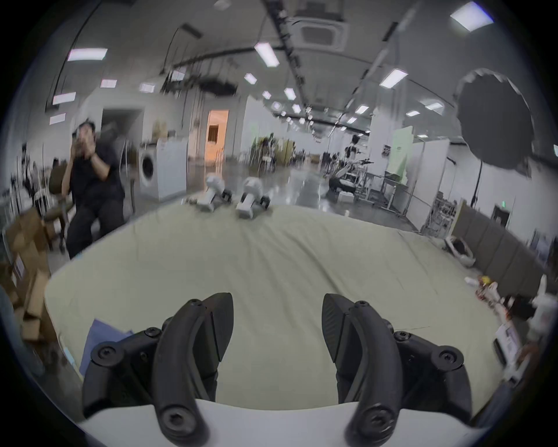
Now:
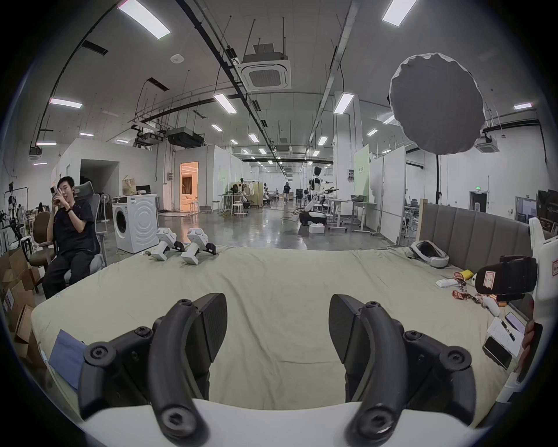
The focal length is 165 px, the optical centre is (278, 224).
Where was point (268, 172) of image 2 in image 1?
[297, 130]
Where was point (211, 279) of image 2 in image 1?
[284, 239]
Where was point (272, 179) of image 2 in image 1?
[300, 137]
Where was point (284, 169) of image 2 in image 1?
[314, 130]
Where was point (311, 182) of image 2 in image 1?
[347, 149]
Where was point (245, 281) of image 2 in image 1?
[321, 245]
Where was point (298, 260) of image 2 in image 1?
[357, 230]
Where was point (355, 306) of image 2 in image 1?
on the gripper
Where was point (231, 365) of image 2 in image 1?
hidden
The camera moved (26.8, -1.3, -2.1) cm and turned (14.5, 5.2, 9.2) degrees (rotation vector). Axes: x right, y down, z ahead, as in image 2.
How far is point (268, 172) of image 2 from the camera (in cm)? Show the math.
In image 1: (297, 130)
Lens distortion: too large to triangulate
Depth ≈ 731.3 cm
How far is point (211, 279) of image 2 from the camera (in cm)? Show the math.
In image 1: (284, 239)
Lens distortion: too large to triangulate
Depth ≈ 63.2 cm
